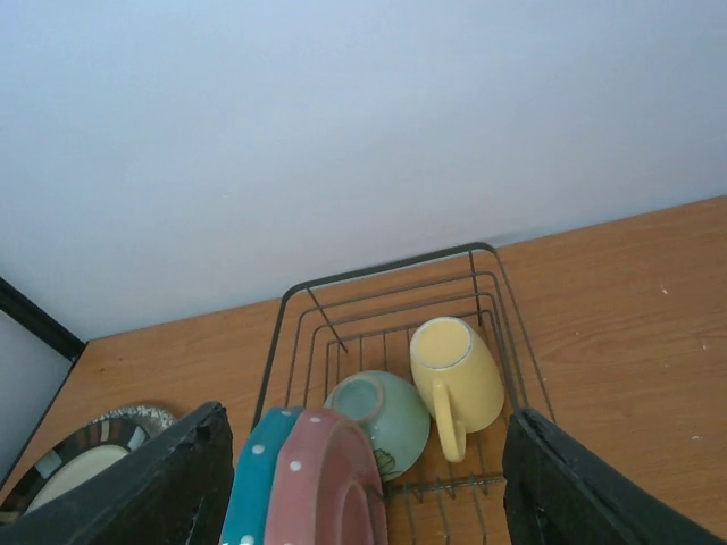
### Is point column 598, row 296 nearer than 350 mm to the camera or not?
no

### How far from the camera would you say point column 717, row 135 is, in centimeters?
It's about 50.9 cm away.

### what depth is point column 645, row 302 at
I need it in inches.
About 19.3 in from the camera.

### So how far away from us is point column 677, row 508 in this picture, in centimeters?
It's about 35.2 cm away.

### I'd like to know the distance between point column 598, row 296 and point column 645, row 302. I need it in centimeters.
approx 4.8 cm

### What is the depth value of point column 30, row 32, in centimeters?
Somewhere near 46.4 cm.

